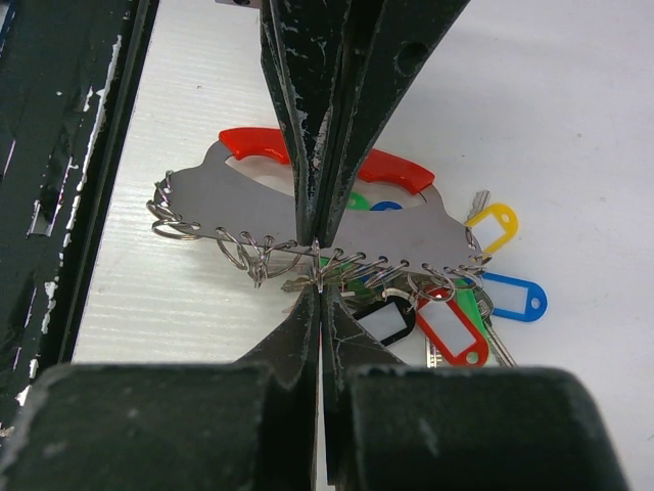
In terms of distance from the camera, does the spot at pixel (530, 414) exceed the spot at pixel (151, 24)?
no
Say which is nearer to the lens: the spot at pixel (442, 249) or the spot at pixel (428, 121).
the spot at pixel (442, 249)
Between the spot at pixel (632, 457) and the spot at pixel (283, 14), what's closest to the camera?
the spot at pixel (283, 14)
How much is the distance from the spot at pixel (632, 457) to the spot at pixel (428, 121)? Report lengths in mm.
about 211 mm
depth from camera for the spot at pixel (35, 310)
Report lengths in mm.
about 189 mm
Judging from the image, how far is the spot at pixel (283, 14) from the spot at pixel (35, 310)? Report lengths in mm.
about 183 mm
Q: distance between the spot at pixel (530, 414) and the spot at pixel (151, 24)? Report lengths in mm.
about 277 mm
